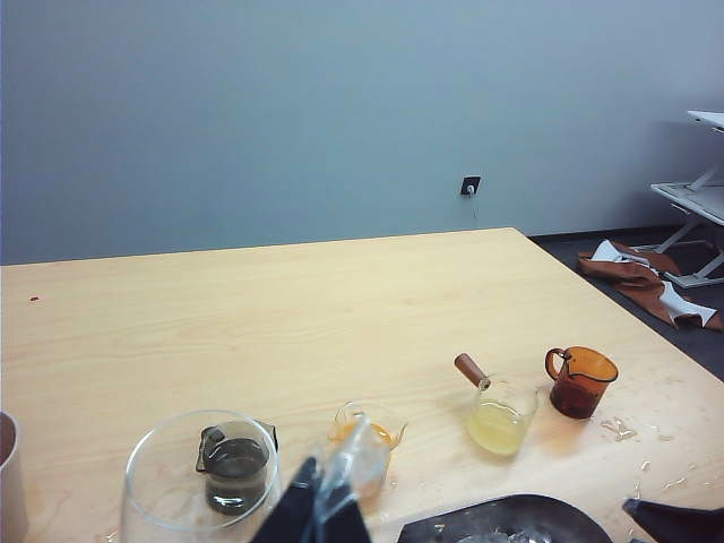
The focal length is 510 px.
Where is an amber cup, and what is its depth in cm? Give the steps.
Location: (579, 382)
Endpoints: (554, 407), (592, 349)
Size in the image = sqrt((592 - 554)^2 + (407 - 349)^2) = 69 px
Physical size ≈ 7.9 cm
Depth = focal length * physical size / size in the image = 510 * 7.9 / 69 = 58.4 cm
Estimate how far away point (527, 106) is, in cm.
233.3
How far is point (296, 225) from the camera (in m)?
2.120
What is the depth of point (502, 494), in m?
0.481
